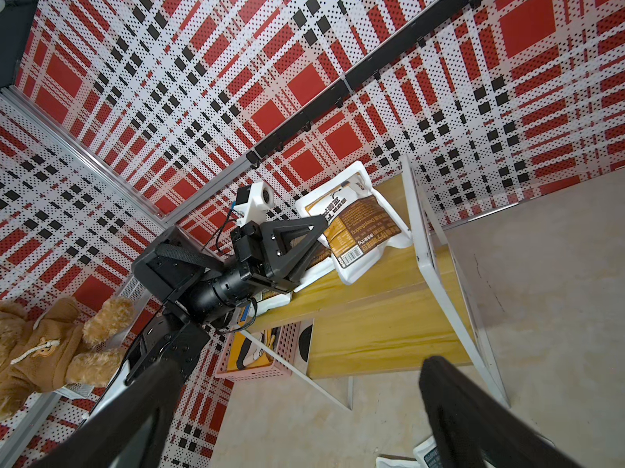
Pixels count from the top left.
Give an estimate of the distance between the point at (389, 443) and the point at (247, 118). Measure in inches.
They're about 27.8 in apart.
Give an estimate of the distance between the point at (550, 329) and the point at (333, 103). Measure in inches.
They're about 21.6 in apart.
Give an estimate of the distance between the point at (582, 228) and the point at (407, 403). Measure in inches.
They're about 18.6 in apart.
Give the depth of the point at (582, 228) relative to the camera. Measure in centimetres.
Estimated at 55.1 cm.
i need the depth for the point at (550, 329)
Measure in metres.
0.478 m.
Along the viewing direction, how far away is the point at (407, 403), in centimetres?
Close to 53.2 cm.
